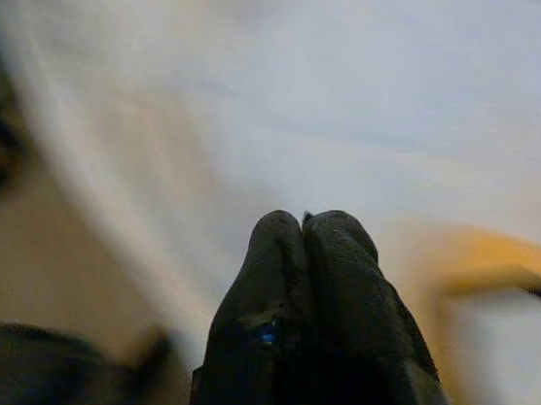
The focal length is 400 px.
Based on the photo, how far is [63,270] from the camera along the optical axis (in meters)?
0.846

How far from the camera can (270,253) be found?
72 millimetres

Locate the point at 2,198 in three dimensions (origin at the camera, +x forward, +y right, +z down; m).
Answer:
(0.880, -0.610, -0.009)

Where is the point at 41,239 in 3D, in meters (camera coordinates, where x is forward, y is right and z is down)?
(0.860, -0.509, 0.082)

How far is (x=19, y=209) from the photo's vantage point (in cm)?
87.2

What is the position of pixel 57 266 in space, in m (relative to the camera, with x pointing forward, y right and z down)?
(0.849, -0.465, 0.140)

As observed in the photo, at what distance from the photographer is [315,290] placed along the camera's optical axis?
0.229 feet

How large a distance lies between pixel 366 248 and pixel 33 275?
0.954 metres

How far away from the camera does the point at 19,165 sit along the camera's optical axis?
86.9cm

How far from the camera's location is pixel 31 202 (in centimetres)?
87.0

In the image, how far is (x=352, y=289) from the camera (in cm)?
6.6

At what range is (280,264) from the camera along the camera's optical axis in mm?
70

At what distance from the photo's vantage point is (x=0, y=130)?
83.7 cm
